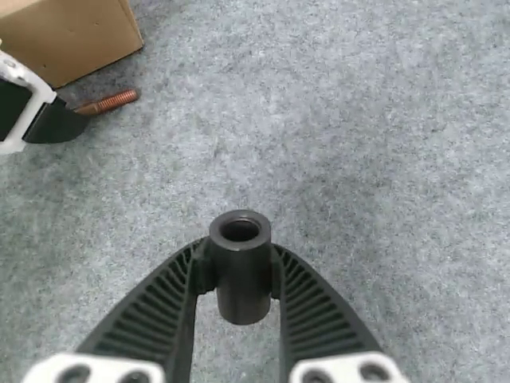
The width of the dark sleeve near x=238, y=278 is 20 millimetres.
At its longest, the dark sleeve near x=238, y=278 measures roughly 43 millimetres.
